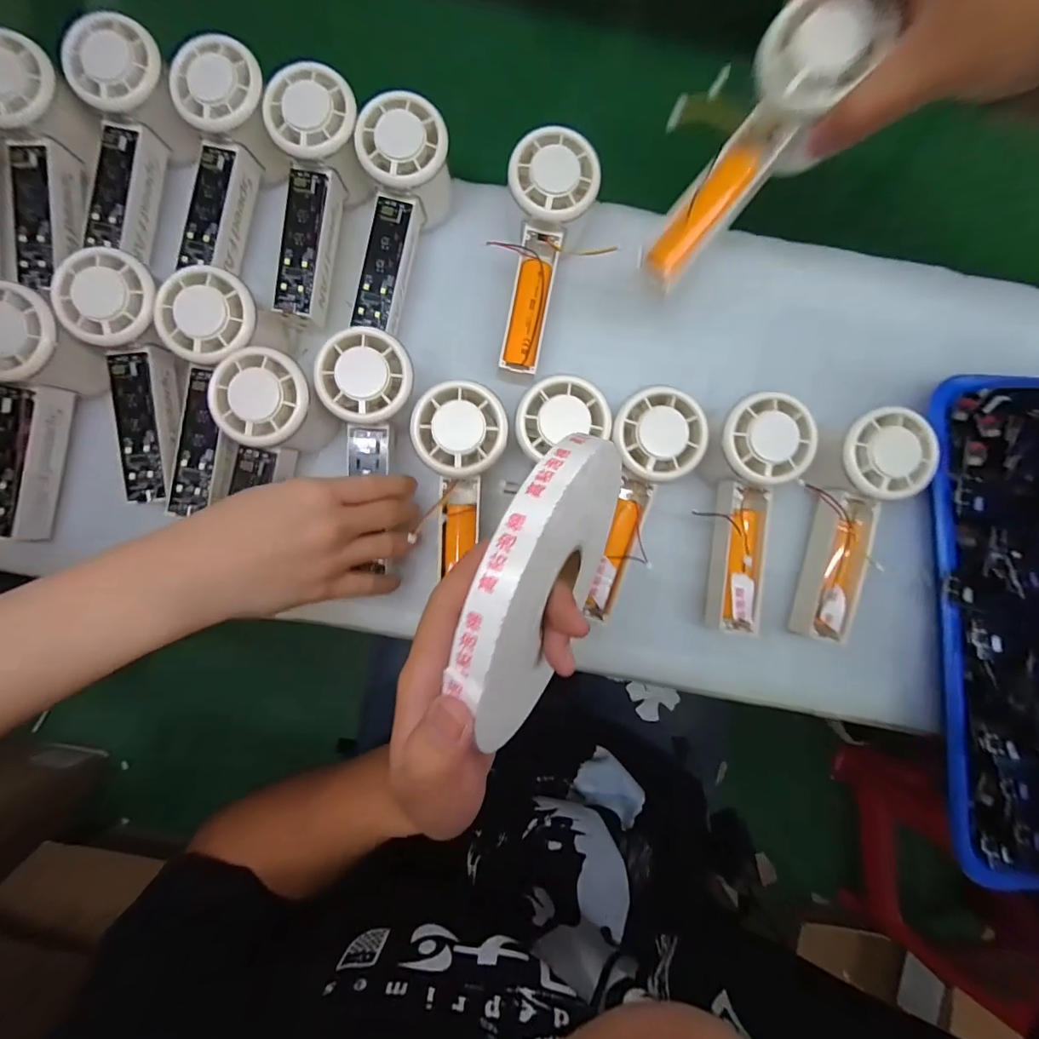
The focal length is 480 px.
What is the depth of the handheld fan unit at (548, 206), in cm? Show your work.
Edges: (517, 144), (536, 369)
True span ~ 15.6 cm
Span in pixels = sqrt((536 - 517)**2 + (369 - 144)**2) = 226 px
Distance from the camera = focal length * true span / span in pixels = 480 * 15.6 / 226 = 33.1 cm
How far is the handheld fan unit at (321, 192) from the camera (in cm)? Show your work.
Edges: (308, 61), (322, 325)
True span ~ 18.1 cm
Span in pixels = sqrt((322 - 308)**2 + (325 - 61)**2) = 264 px
Distance from the camera = focal length * true span / span in pixels = 480 * 18.1 / 264 = 32.9 cm
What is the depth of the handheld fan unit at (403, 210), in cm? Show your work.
Edges: (400, 90), (394, 333)
True span ~ 16.7 cm
Span in pixels = sqrt((400 - 394)**2 + (333 - 90)**2) = 243 px
Distance from the camera = focal length * true span / span in pixels = 480 * 16.7 / 243 = 33.0 cm
